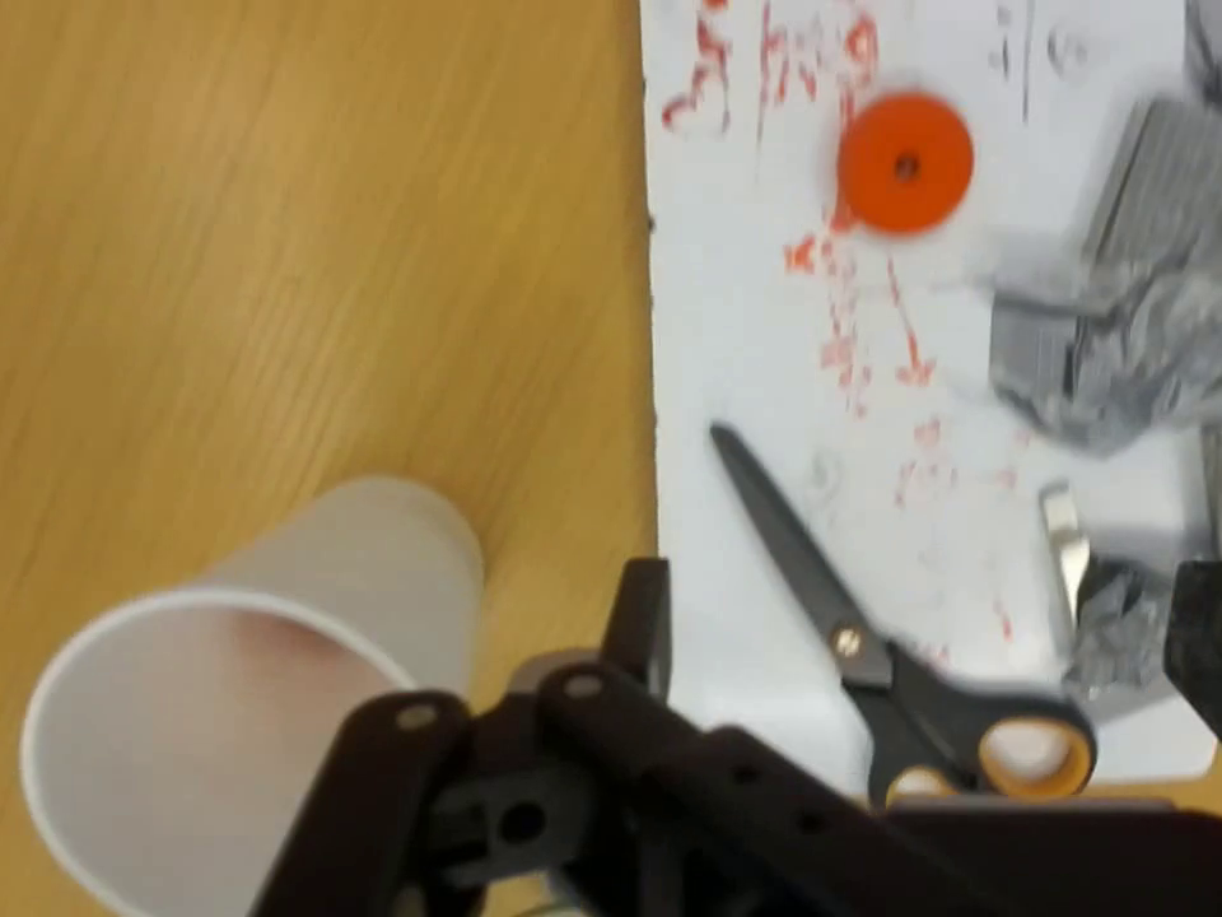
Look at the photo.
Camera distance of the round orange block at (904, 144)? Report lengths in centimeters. 25 cm
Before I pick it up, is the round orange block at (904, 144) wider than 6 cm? No
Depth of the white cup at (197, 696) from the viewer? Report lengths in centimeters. 24 cm
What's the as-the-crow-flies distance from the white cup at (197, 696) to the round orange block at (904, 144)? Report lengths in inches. 9 in
